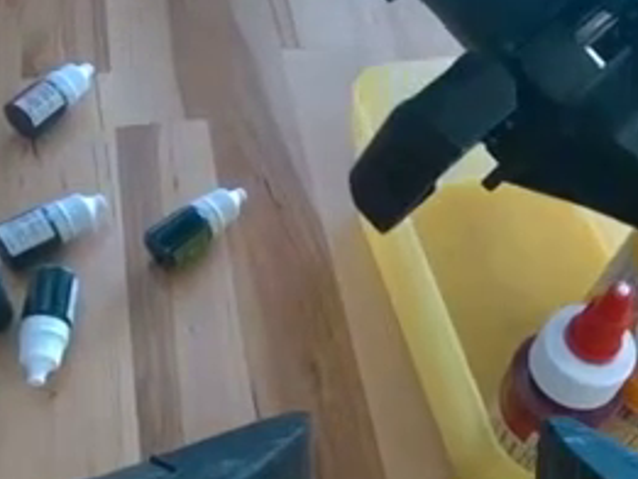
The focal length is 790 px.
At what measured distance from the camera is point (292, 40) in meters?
0.44

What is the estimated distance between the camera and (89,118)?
39.6cm

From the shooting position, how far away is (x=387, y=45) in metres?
0.45

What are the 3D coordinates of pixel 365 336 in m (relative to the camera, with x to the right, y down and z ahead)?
(0.020, 0.040, 0.326)

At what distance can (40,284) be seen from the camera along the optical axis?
1.031 ft

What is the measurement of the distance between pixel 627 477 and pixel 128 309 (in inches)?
10.71

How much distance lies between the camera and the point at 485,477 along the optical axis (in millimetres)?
263

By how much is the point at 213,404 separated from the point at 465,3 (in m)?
0.17

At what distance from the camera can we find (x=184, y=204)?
1.198 ft

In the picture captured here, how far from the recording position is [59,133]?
0.39 metres

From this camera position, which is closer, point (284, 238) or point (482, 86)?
point (482, 86)

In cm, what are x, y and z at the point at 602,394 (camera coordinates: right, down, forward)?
(8.0, 4.4, 21.6)

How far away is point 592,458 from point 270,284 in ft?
0.85

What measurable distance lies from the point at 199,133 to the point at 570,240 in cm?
18.4

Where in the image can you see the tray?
(455, 336)

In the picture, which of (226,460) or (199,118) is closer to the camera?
(226,460)

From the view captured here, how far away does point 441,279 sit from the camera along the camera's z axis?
34.6cm

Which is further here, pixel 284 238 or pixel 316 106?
pixel 316 106
